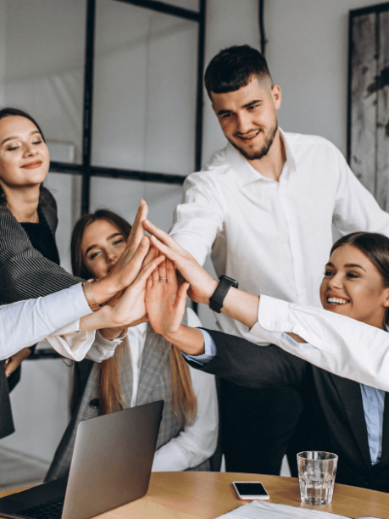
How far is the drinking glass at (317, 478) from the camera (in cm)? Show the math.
Edge pixels: (317, 450), (317, 505)
True size across the line of sight: about 11.1 cm
Size in pixels = 505 - 450 = 55 px
Focal length: about 750 px
Distance from the camera = focal length * true size / size in pixels = 750 * 11.1 / 55 = 151.4 cm
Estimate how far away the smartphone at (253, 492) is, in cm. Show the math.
Edge pixels: (232, 483), (269, 499)
True size across the line of sight: about 8.5 cm
Size in pixels = sqrt((269 - 232)^2 + (499 - 483)^2) = 40 px
Distance from the camera = focal length * true size / size in pixels = 750 * 8.5 / 40 = 159.4 cm
